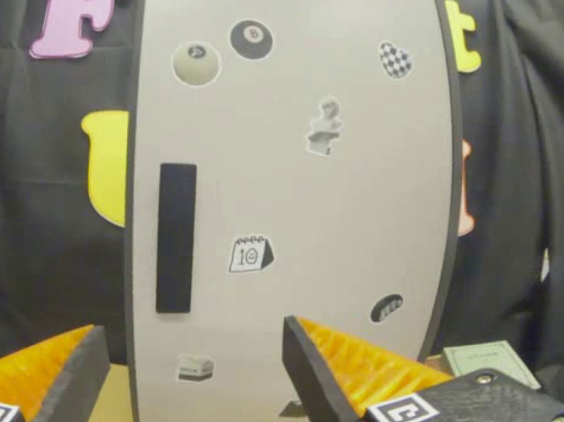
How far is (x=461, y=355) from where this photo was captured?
79.0 centimetres

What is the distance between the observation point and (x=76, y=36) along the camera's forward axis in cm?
80.8

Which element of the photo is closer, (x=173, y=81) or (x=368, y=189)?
(x=173, y=81)

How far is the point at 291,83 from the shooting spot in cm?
43.1

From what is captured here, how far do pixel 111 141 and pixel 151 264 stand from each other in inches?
22.00

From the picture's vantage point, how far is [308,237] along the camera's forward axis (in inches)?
18.06

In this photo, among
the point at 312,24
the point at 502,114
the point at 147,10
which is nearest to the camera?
the point at 147,10

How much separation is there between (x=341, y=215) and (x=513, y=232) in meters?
0.68

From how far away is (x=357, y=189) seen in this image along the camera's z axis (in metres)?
0.47

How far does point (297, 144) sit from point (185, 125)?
0.437 ft

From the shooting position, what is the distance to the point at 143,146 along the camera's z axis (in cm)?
39.2

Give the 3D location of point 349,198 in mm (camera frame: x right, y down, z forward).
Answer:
(84, -15, 468)

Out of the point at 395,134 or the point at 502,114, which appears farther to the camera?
the point at 502,114

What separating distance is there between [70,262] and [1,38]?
2.450 ft

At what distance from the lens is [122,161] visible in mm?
835

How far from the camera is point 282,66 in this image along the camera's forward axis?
0.43m

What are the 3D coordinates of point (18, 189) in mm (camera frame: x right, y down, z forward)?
(-652, -36, 783)
